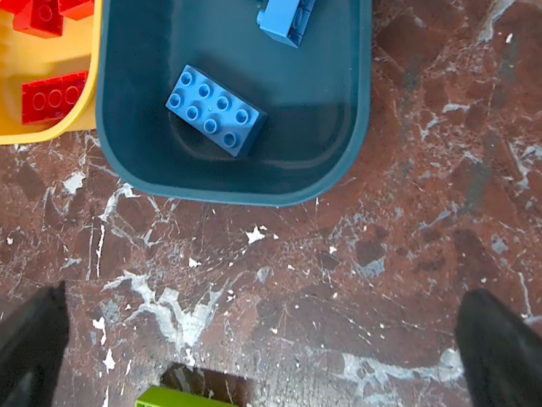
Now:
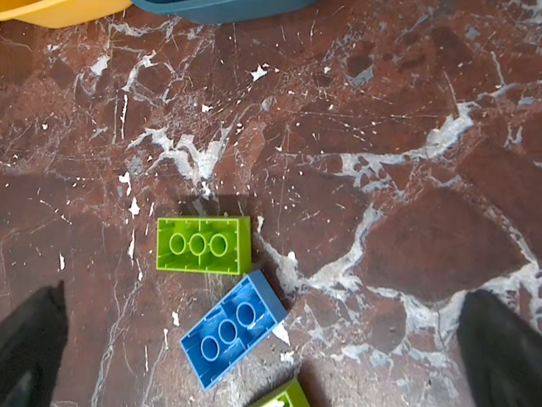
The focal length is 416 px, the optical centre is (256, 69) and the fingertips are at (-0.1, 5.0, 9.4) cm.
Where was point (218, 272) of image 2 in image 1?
out of view
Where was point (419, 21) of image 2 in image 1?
[440, 217]
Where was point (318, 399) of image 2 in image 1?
out of view
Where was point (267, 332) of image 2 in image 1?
out of view
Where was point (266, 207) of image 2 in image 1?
[257, 395]
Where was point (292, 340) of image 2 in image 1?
out of view
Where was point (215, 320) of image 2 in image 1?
out of view
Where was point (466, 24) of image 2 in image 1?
[493, 233]
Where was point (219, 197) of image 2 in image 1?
[204, 371]
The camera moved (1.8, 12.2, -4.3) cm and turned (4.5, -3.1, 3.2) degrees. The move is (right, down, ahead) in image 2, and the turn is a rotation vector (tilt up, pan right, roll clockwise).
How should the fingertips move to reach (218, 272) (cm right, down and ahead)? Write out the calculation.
Match in image 1: out of view, so can't triangulate
Estimated depth ~ 26.8 cm
Right of the camera ~ -2.4 cm
Down from the camera ~ 12.2 cm
Offset = (right, down, depth) - fingertips = (-2.4, 12.2, 26.8) - (-0.1, 5.0, 9.4) = (-2.3, 7.2, 17.4) cm
Between the fingers? no
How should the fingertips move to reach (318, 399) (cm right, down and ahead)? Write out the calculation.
Match in image 1: out of view, so can't triangulate
Estimated depth ~ 25.1 cm
Right of the camera ~ 3.8 cm
Down from the camera ~ 18.7 cm
Offset = (right, down, depth) - fingertips = (3.8, 18.7, 25.1) - (-0.1, 5.0, 9.4) = (3.9, 13.7, 15.7) cm
Between the fingers? no
